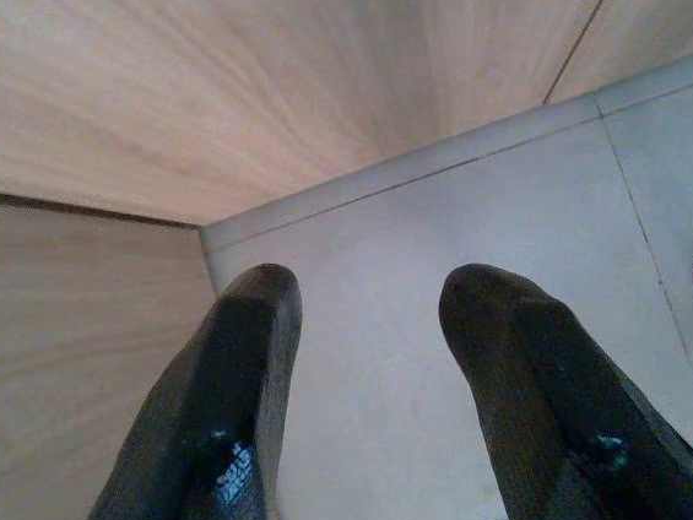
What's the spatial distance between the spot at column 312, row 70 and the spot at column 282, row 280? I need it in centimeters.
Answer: about 28.6 cm
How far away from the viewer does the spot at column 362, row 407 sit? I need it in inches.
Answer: about 27.8 in
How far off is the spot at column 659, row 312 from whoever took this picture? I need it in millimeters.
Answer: about 631 mm
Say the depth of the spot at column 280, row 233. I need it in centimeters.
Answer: about 72.1 cm
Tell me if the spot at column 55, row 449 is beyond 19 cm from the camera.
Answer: yes
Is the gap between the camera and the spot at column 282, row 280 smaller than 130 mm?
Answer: yes
